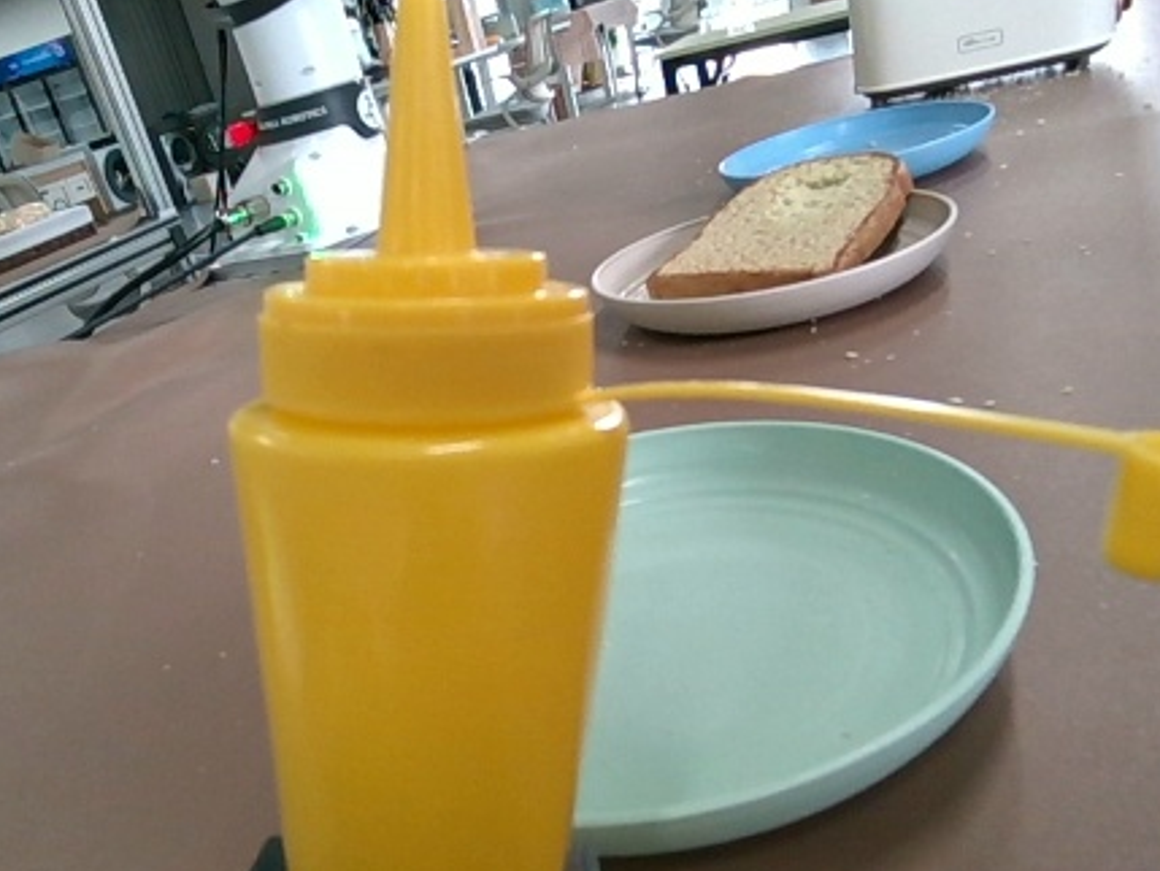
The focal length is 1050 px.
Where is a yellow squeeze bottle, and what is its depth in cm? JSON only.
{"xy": [428, 453], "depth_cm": 9.1}
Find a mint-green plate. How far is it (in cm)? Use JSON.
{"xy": [826, 580], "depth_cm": 30.5}
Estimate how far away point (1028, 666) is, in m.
0.259
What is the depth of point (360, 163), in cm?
105.0
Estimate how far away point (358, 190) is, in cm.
105.4
